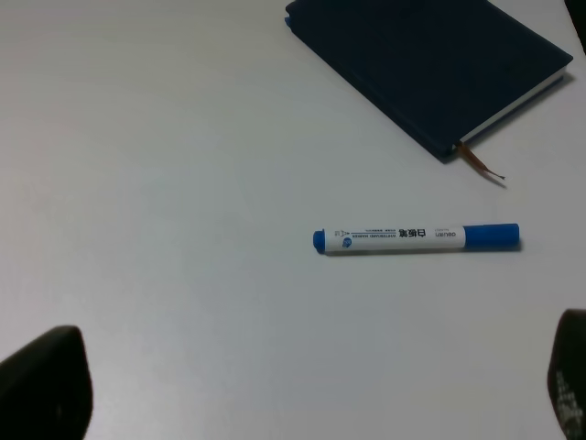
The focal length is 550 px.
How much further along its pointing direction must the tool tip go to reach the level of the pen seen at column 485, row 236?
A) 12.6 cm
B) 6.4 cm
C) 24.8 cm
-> C
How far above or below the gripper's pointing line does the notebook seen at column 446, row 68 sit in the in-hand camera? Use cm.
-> up: 1.2 cm
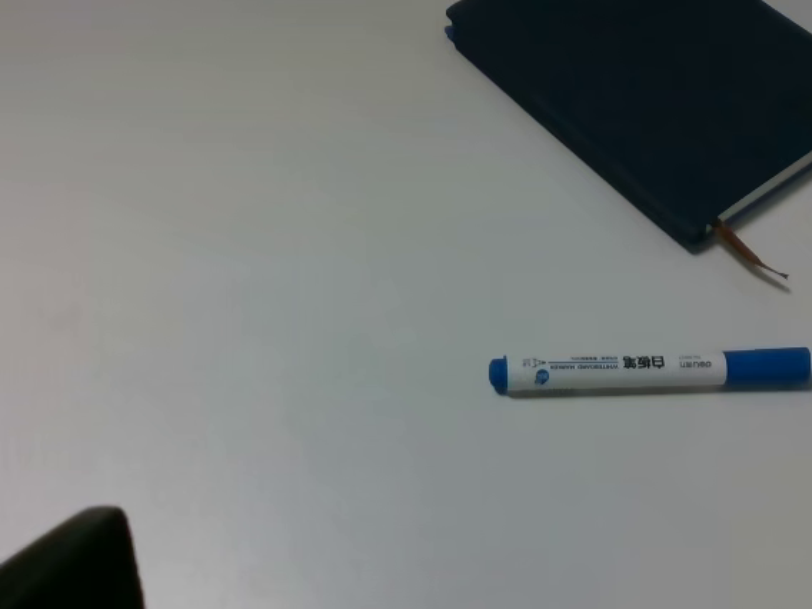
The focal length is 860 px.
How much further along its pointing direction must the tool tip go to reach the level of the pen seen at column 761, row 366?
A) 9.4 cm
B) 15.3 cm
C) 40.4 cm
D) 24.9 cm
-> D
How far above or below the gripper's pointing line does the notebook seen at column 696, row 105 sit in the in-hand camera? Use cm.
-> up: 1.1 cm
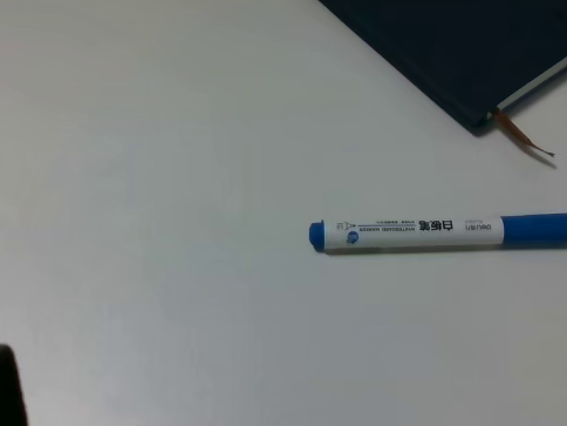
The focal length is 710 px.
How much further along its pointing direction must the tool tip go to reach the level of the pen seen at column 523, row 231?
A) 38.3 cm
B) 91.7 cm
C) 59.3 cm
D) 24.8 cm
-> D
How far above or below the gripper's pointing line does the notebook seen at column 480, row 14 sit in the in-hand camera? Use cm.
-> up: 1.1 cm
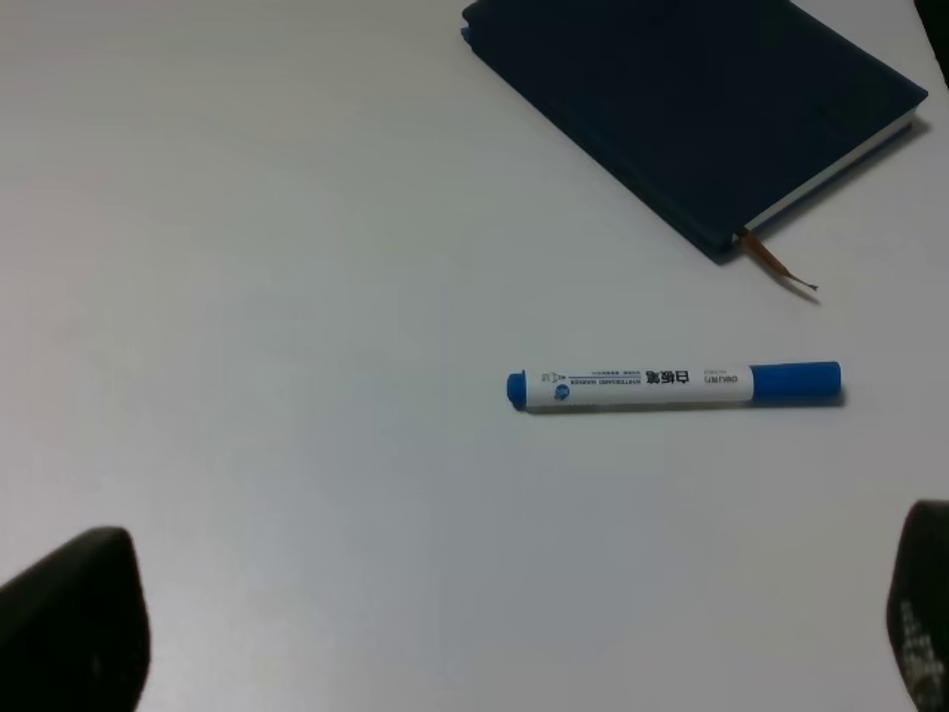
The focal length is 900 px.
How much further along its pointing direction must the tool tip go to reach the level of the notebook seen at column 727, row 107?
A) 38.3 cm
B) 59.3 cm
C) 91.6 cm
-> A
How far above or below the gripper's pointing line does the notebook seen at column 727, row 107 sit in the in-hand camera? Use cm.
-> up: 1.3 cm
